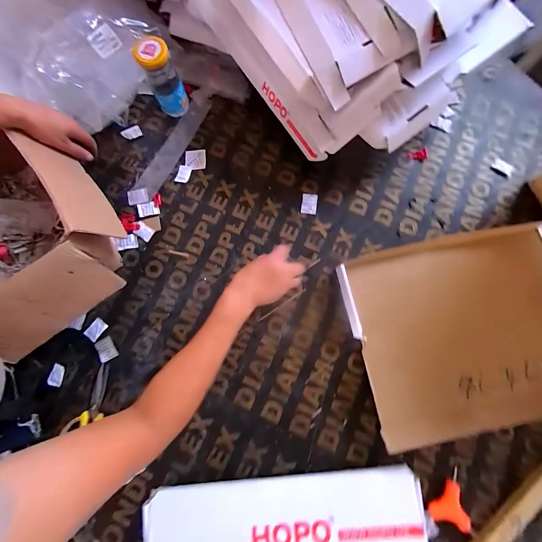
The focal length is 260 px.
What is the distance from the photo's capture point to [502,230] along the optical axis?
0.482m

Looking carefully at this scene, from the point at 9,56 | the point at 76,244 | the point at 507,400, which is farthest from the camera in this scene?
the point at 9,56

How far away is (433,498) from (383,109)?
25.41 inches

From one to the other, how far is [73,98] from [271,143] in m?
0.398

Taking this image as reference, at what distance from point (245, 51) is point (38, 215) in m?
0.478

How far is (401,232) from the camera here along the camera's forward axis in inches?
19.98

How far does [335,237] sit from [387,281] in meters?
0.130

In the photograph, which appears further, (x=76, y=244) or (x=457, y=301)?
(x=457, y=301)

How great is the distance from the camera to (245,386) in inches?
18.20

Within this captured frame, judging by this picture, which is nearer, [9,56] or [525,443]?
[525,443]

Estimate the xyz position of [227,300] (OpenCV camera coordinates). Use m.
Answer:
(-0.066, 0.046, 0.398)

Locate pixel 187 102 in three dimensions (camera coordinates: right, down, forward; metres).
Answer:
(-0.180, -0.361, 0.554)

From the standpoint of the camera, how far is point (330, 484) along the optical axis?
40.3 centimetres

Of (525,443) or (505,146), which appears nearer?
(525,443)

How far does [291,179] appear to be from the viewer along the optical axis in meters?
0.536

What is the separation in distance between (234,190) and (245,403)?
1.338 feet

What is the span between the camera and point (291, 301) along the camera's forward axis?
48.9cm

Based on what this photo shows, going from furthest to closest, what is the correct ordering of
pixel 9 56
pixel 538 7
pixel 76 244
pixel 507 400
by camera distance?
pixel 538 7 > pixel 9 56 > pixel 507 400 > pixel 76 244

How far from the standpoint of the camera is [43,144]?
0.431m

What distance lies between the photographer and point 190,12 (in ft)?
1.775

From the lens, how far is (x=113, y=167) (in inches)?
22.02

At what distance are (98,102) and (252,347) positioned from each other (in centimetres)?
57.6

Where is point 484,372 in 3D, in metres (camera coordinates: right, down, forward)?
(0.380, 0.181, 0.458)
